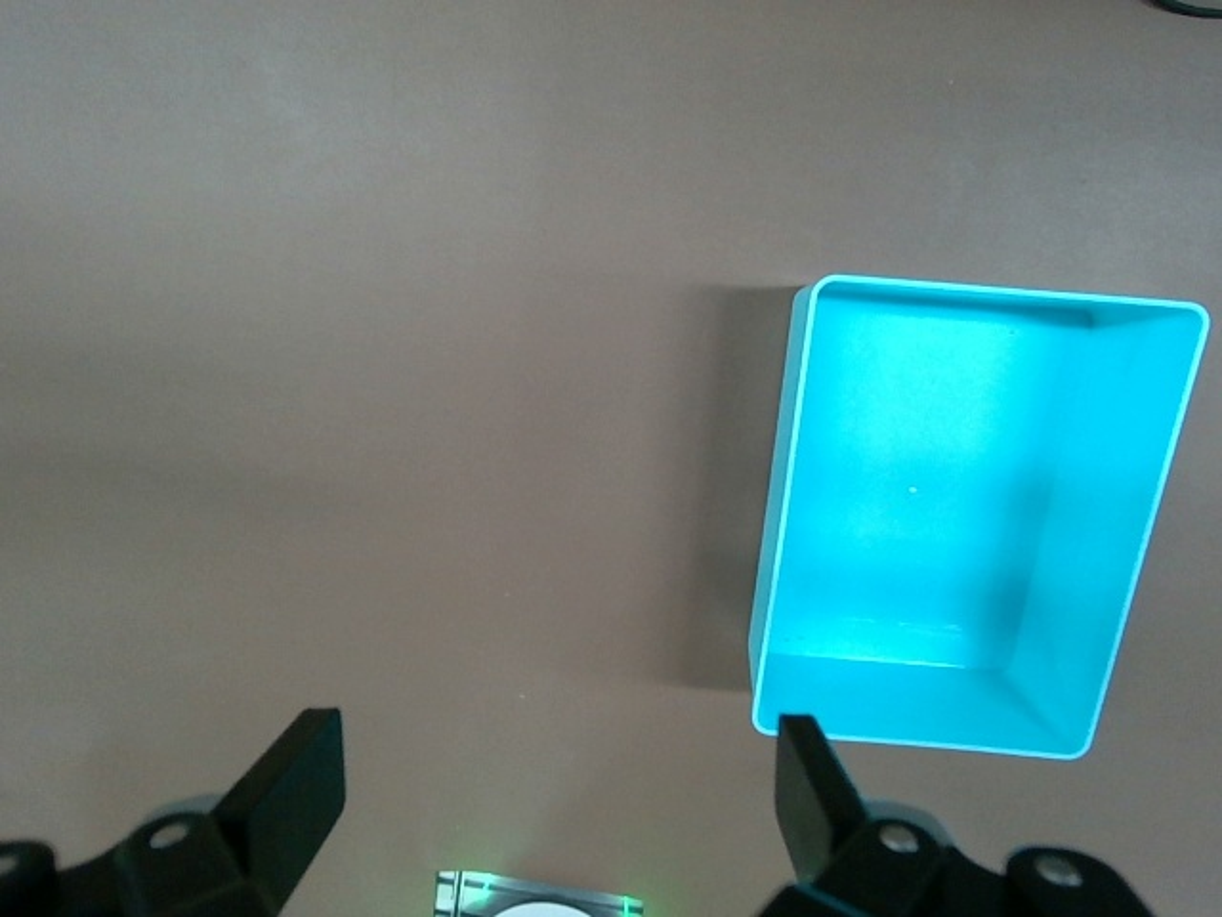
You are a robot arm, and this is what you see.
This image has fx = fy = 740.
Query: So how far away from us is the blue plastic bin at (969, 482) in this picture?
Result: 22.5 in
